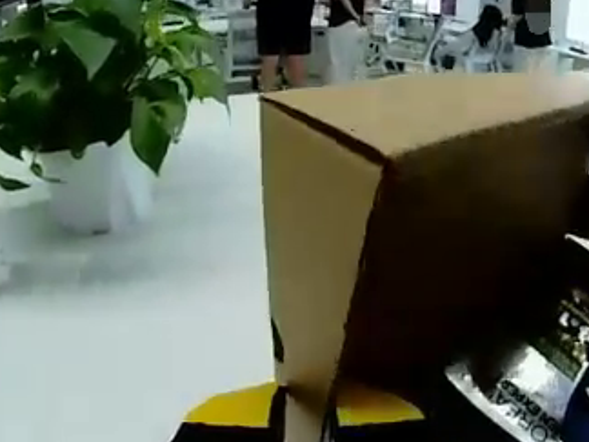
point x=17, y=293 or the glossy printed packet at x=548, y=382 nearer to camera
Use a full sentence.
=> Of point x=17, y=293 and the glossy printed packet at x=548, y=382, nearest the camera position is the glossy printed packet at x=548, y=382.
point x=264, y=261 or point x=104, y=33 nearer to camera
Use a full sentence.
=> Of point x=264, y=261 and point x=104, y=33, nearest the camera position is point x=104, y=33.
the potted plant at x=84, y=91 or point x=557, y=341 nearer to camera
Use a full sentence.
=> Of the potted plant at x=84, y=91 and point x=557, y=341, nearest the camera position is point x=557, y=341.
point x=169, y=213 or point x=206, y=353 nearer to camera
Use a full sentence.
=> Of point x=169, y=213 and point x=206, y=353, nearest the camera position is point x=206, y=353.
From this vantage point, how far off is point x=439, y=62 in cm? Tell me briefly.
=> Point x=439, y=62 appears at a camera distance of 305.1 cm.
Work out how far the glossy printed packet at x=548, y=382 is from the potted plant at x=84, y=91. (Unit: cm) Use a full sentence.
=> The distance of the glossy printed packet at x=548, y=382 from the potted plant at x=84, y=91 is about 44.9 cm.
